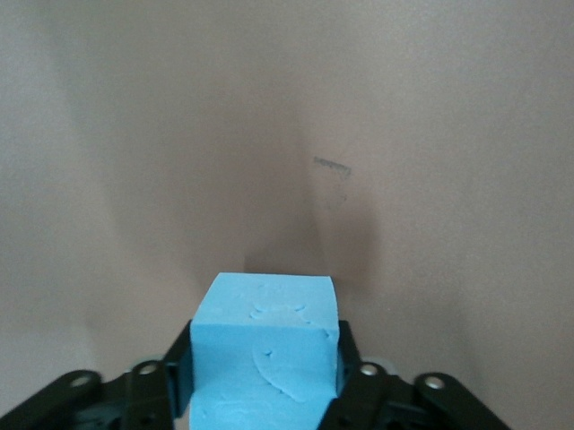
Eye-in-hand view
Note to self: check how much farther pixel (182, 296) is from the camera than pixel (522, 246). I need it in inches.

1.7 inches

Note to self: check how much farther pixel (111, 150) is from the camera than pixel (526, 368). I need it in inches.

1.2 inches

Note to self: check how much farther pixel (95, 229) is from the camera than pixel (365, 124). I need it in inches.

1.6 inches

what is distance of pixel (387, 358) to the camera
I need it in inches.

7.3 inches

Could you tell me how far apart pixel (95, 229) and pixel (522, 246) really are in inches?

9.3 inches

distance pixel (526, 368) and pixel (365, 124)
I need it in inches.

5.7 inches

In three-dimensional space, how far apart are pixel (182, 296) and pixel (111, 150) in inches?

3.8 inches

